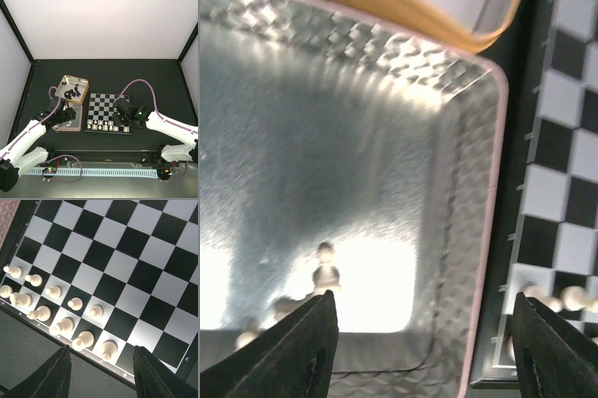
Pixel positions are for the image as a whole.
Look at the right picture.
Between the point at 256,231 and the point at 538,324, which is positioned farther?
the point at 256,231

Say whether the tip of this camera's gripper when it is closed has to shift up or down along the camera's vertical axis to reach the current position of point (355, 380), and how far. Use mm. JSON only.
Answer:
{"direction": "down", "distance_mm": 66}

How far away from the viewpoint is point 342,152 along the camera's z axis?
0.598 ft

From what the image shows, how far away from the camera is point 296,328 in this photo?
0.232ft

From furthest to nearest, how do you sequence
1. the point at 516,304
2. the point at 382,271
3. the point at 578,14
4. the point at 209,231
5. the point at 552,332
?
the point at 578,14 > the point at 382,271 > the point at 209,231 > the point at 516,304 > the point at 552,332

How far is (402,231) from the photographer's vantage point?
7.51 inches

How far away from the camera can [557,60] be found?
0.680 ft

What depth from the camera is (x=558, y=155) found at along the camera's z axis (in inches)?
8.13

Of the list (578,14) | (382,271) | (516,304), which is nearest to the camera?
(516,304)

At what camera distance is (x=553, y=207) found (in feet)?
0.67

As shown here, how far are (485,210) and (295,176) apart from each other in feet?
0.33

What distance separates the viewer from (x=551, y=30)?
20.7 cm

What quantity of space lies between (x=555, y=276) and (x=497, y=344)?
5.8 cm

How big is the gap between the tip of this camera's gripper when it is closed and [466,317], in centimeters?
7.4

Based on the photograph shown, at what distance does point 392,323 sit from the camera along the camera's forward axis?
188mm

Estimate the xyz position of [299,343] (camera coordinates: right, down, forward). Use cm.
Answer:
(-2.1, 3.1, 7.1)

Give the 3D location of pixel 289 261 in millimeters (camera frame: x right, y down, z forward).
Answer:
(-56, 33, 174)

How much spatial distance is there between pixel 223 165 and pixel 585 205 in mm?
219

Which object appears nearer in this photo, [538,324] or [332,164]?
[538,324]

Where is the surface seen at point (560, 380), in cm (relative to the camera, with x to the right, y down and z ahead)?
(3.2, 3.6, 6.2)

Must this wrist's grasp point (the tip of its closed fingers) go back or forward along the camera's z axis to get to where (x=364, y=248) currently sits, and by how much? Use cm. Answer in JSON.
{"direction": "forward", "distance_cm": 9.0}

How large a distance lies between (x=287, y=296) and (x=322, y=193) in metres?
0.06

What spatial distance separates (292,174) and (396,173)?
57 millimetres

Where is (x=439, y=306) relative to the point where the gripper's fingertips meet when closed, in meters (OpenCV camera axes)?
(0.016, 0.030, 0.095)

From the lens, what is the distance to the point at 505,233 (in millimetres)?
196

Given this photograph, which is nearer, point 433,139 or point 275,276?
point 275,276

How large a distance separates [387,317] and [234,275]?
8.3 centimetres
